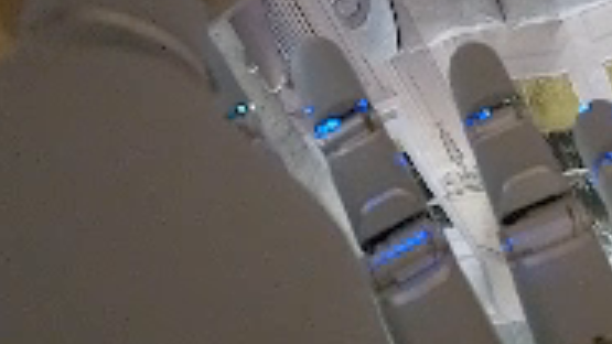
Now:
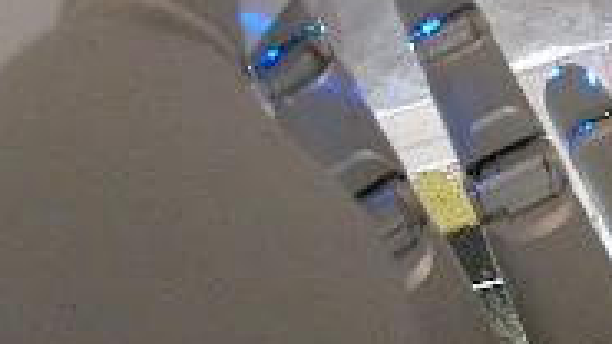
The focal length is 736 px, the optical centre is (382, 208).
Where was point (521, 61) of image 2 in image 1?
out of view
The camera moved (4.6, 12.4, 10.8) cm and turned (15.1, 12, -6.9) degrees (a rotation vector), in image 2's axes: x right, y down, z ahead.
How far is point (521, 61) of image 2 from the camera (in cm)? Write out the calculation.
In image 1: out of view, so can't triangulate
Estimated depth ≈ 69.2 cm
